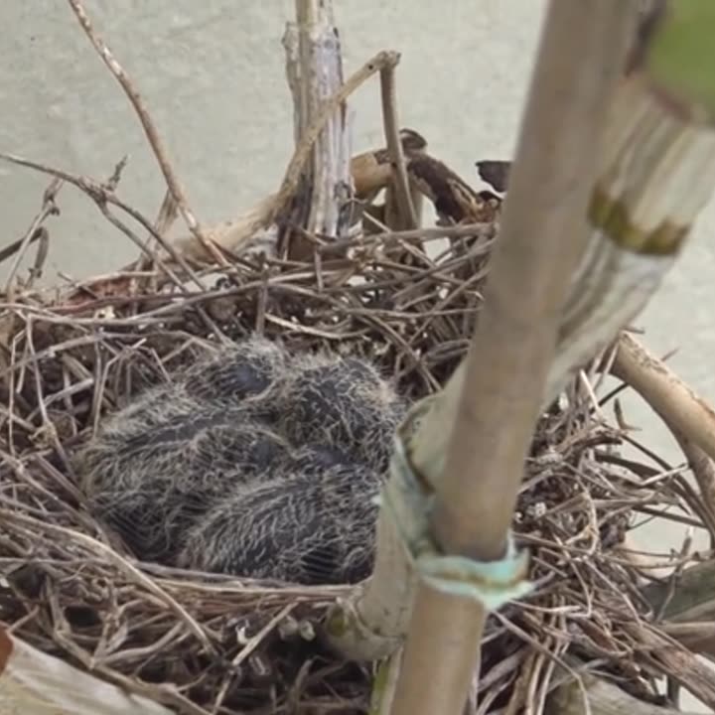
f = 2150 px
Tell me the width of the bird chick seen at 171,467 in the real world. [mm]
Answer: 29 mm.
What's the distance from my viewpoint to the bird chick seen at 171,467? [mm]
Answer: 472 mm.
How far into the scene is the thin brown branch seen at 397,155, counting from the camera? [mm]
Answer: 501 mm.
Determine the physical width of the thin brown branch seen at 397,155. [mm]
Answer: 4 mm.
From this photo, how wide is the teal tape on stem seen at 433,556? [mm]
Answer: 14 mm.
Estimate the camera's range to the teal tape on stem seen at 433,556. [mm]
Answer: 300 mm.
